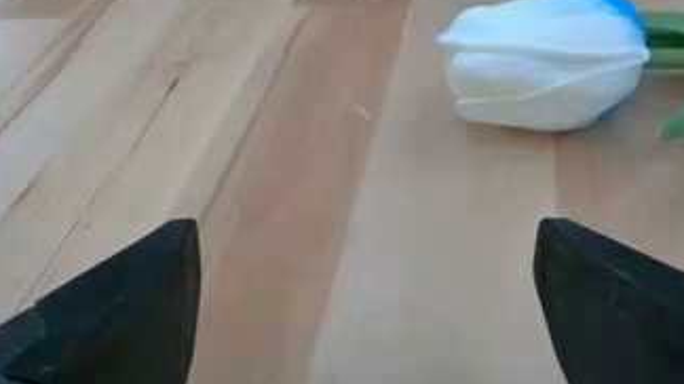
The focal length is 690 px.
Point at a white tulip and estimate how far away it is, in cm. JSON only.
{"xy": [547, 53], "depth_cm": 15.0}
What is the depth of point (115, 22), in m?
0.257
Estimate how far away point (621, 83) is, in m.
0.153
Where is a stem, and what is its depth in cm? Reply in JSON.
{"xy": [666, 58], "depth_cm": 17.3}
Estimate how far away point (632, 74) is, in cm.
15.3
